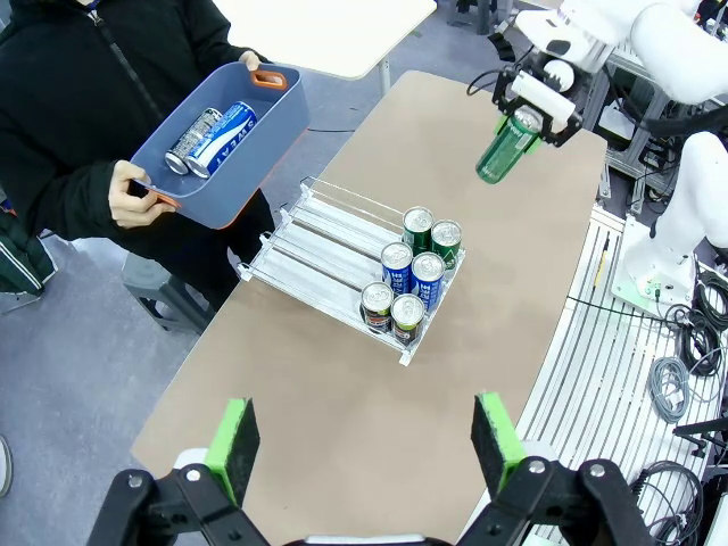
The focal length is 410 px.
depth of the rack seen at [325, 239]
836 mm.
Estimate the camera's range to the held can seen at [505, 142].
570 mm.
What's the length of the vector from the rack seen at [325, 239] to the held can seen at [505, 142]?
415 mm.
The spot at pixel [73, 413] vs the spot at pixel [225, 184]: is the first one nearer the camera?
No.
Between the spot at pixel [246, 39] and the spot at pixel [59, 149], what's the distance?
981 mm.
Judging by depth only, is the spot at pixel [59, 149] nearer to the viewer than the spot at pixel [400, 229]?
Yes.
